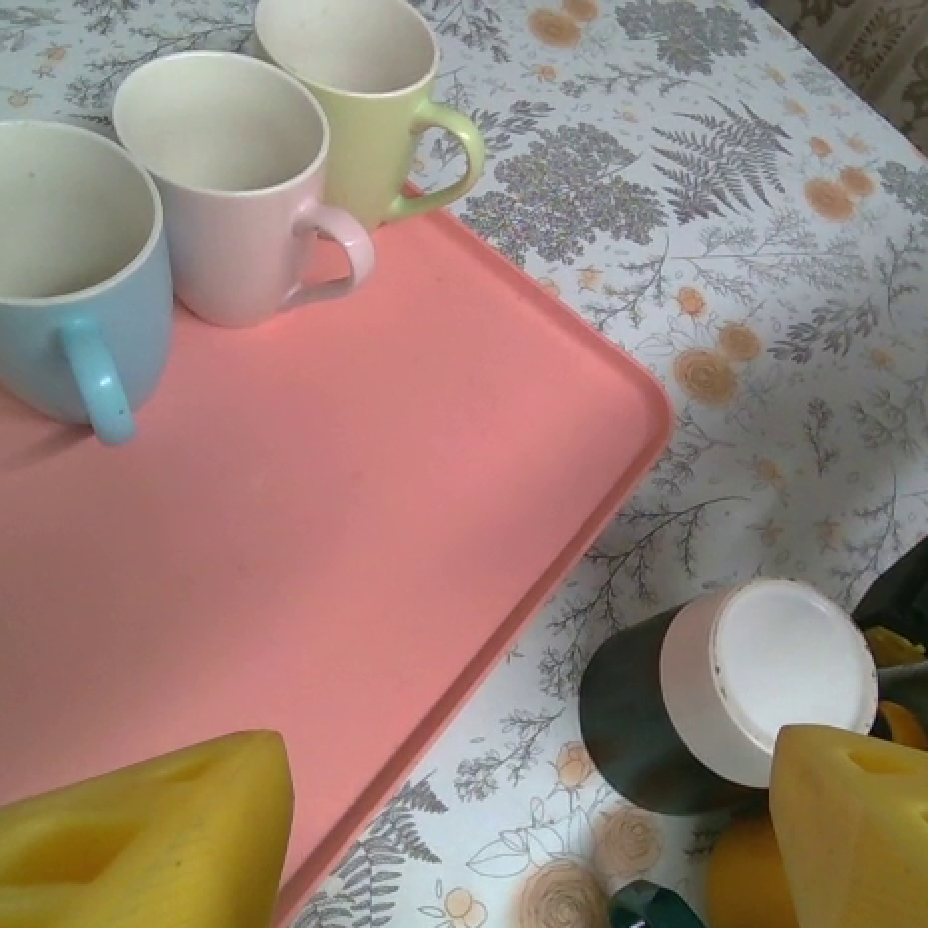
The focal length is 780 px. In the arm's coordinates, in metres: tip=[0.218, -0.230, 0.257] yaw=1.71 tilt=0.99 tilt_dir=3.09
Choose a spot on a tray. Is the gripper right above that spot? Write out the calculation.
Tray: at (361, 478)
Where the gripper would land: (358, 865)
Offset right in the picture ≈ -0.012 m
Offset up in the picture ≈ 0.163 m
Picture right, in the arm's axes = (cos(yaw), sin(yaw)) = (cos(1.71), sin(1.71)) = (-0.139, 0.990)
Picture up, in the arm's axes = (-sin(yaw), cos(yaw)) = (-0.990, -0.139)
Move = offset right * picture right + offset up * picture up = -0.012 * (-0.139, 0.990) + 0.163 * (-0.990, -0.139) = (-0.160, -0.035) m
Goal = tip + move = (0.218, -0.230) + (-0.160, -0.035) = (0.058, -0.265) m
Length of the move = sqrt((-0.160)^2 + (-0.035)^2) = 0.164 m
Lined up (within 0.02 m)? 0.164 >= 0.02, so no
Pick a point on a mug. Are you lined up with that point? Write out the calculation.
Mug: at (28, 224)
Where the gripper would land: (358, 865)
Offset right in the picture ≈ -0.149 m
Offset up in the picture ≈ 0.212 m
Picture right, in the arm's axes = (cos(yaw), sin(yaw)) = (cos(1.71), sin(1.71)) = (-0.139, 0.990)
Picture up, in the arm's axes = (-sin(yaw), cos(yaw)) = (-0.990, -0.139)
Move = offset right * picture right + offset up * picture up = -0.149 * (-0.139, 0.990) + 0.212 * (-0.990, -0.139) = (-0.189, -0.177) m
Goal = tip + move = (0.218, -0.230) + (-0.189, -0.177) = (0.029, -0.407) m
Length of the move = sqrt((-0.189)^2 + (-0.177)^2) = 0.259 m
Lined up (within 0.02 m)? 0.259 >= 0.02, so no
